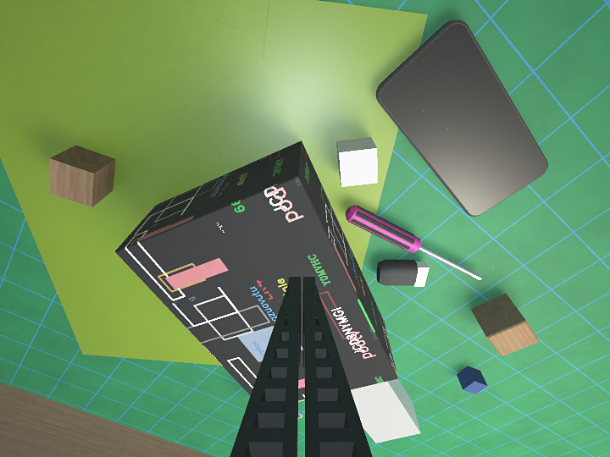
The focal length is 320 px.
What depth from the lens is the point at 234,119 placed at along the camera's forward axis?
0.787ft

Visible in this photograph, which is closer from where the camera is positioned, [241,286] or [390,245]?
[241,286]

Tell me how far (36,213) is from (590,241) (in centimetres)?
50.6

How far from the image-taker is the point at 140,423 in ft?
1.583

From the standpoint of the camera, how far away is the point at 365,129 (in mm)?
242

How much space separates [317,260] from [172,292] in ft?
0.370

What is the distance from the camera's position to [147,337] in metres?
0.375

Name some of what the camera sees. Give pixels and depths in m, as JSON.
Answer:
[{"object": "plug", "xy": [402, 272], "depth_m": 0.295}, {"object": "cube", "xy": [357, 162], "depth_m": 0.228}, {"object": "box", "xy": [248, 262], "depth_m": 0.223}, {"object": "screwdriver", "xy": [396, 235], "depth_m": 0.275}, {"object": "phone", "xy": [462, 120], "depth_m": 0.229}, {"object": "block", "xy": [81, 175], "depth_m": 0.234}]

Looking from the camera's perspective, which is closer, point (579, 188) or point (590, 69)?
point (590, 69)

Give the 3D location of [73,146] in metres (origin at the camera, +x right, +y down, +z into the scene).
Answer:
(-0.181, -0.064, 0.249)

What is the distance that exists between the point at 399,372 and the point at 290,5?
40.3 cm

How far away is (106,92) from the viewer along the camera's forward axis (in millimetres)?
231

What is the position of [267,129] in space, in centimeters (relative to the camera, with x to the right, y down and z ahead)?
(-2.9, -7.6, 24.3)

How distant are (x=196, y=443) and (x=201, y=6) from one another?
58.9cm

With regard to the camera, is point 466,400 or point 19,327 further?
point 466,400

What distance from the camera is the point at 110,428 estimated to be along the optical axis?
2082mm

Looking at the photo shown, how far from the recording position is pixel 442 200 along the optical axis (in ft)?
0.898

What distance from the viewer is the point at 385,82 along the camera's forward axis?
0.218m
